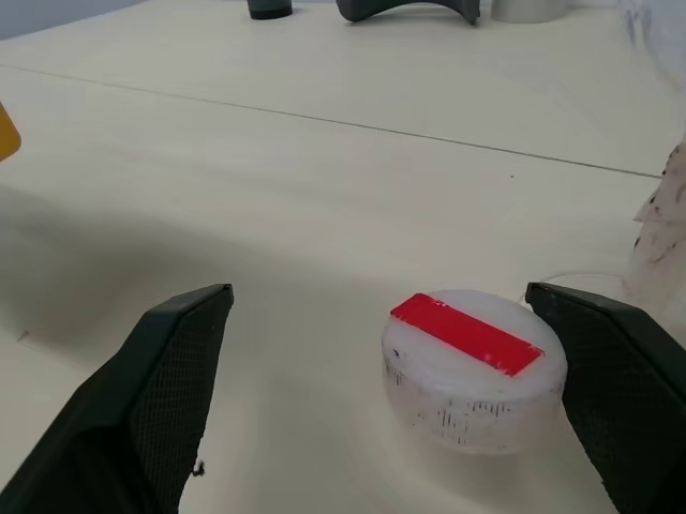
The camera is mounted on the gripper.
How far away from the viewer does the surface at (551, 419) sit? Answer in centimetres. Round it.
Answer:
8 cm
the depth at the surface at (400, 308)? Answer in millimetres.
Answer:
93 mm
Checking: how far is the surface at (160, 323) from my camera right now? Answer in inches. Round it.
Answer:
3 in
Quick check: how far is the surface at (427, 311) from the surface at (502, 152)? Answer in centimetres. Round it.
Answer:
19 cm
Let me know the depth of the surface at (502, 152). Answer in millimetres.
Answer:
247 mm
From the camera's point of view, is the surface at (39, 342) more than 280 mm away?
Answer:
no
